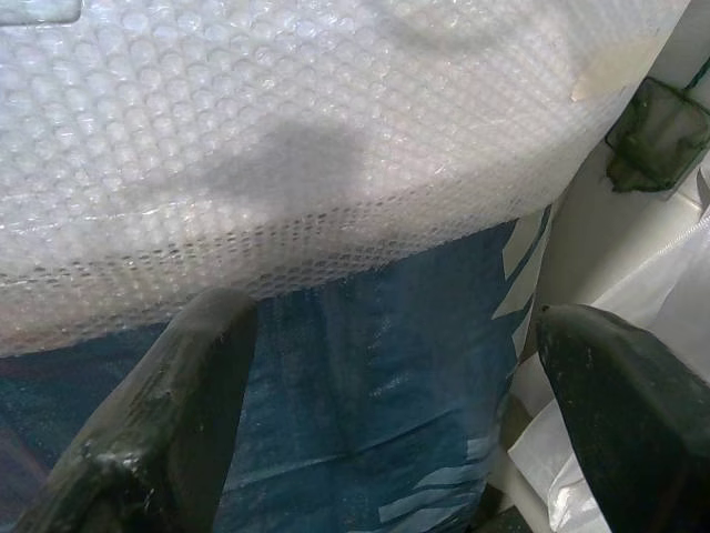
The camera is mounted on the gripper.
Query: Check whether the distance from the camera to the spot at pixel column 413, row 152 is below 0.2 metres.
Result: No
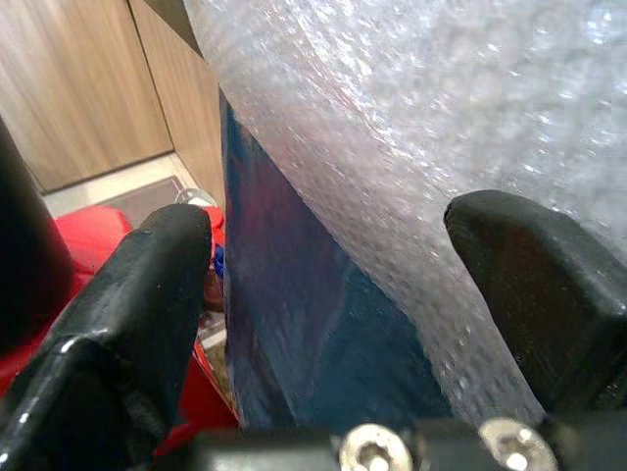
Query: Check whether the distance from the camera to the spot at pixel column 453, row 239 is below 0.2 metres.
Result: Yes
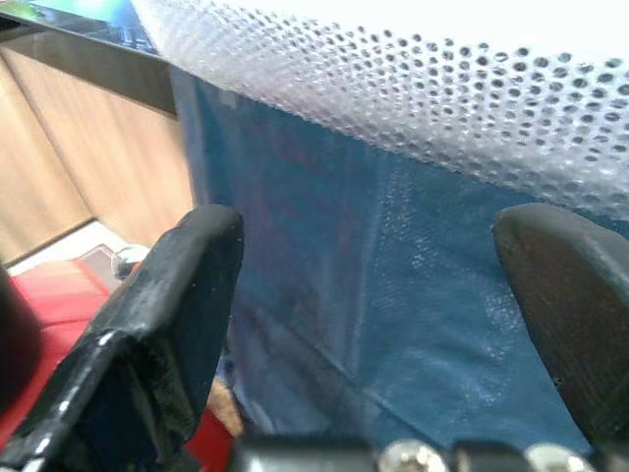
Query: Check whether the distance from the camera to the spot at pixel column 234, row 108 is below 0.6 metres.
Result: Yes
